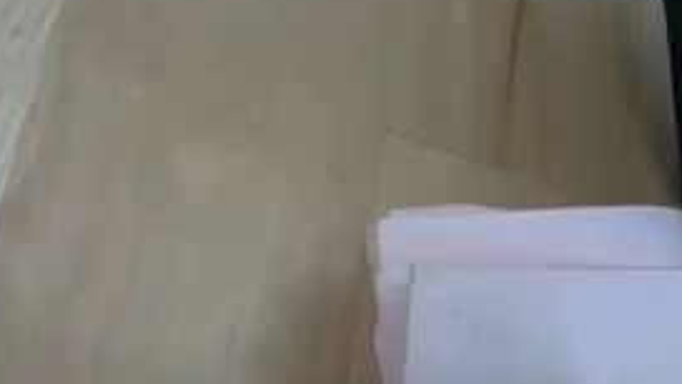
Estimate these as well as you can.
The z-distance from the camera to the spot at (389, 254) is 4 inches.
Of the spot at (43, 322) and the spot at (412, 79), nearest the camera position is the spot at (43, 322).
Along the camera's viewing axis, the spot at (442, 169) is 4 inches out.
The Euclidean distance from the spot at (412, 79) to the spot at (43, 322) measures 2 inches.
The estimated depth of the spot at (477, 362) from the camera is 4 inches.
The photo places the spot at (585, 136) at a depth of 4 inches.
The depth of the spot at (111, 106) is 3 inches.
